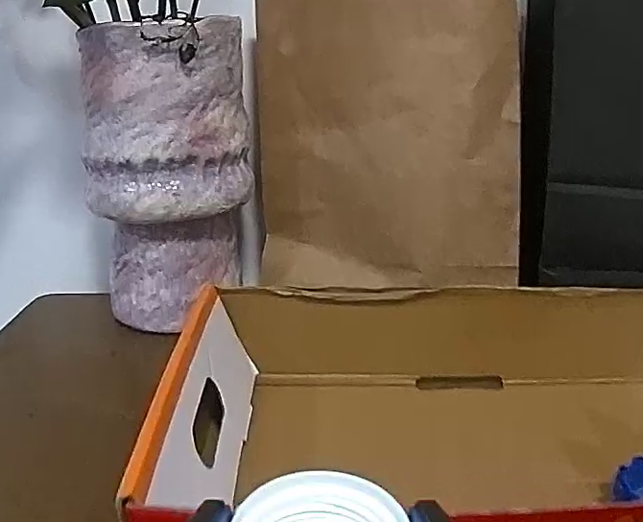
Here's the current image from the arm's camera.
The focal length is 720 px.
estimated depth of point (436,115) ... 53.2 cm.
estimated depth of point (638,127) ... 47.9 cm.
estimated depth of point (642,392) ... 45.4 cm.
